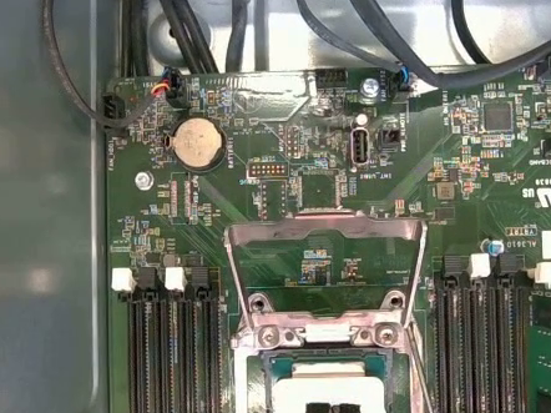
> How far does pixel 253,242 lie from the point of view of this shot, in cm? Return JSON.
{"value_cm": 20.3}
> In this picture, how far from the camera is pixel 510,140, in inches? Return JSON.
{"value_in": 7.8}
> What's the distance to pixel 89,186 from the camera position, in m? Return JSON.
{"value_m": 0.201}
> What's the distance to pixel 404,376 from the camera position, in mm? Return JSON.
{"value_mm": 191}
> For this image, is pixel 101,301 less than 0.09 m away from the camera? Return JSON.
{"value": false}
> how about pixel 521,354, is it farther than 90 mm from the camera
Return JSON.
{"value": true}
